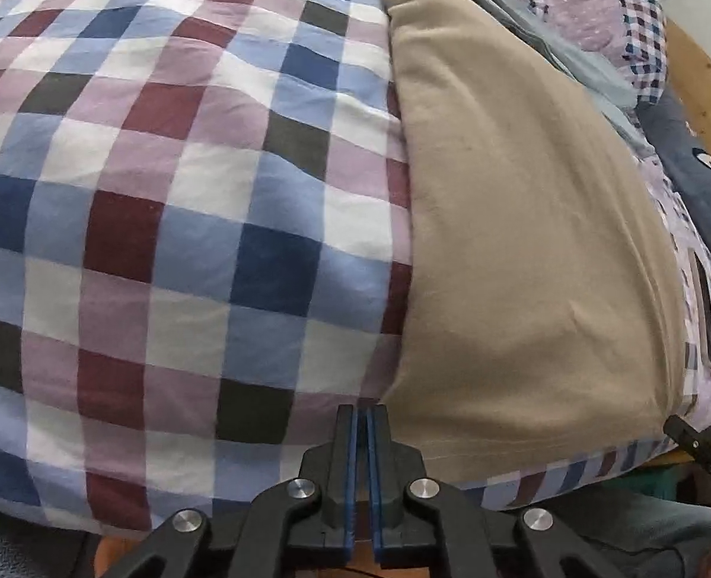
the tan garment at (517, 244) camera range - 13.9 cm
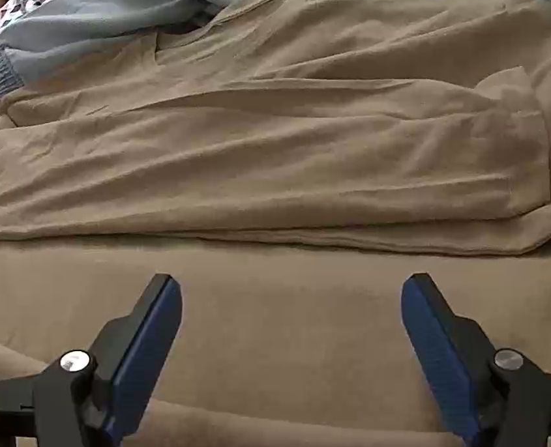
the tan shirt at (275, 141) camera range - 22.0 cm
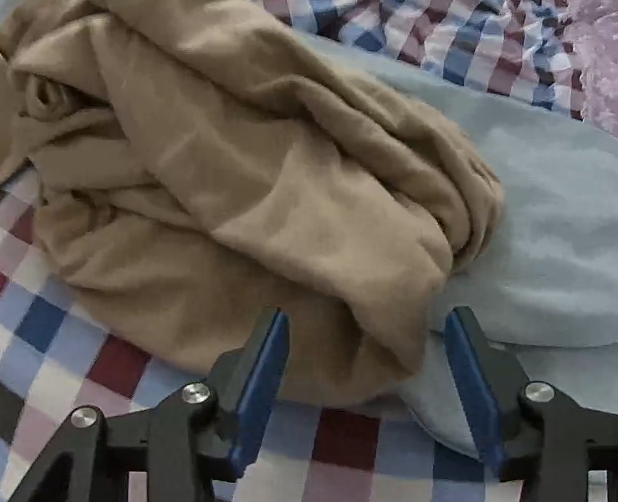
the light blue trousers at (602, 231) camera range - 20.2 cm
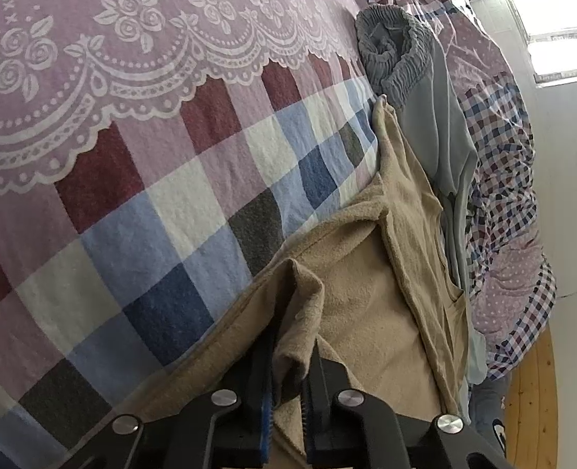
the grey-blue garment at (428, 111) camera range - 41.0 cm
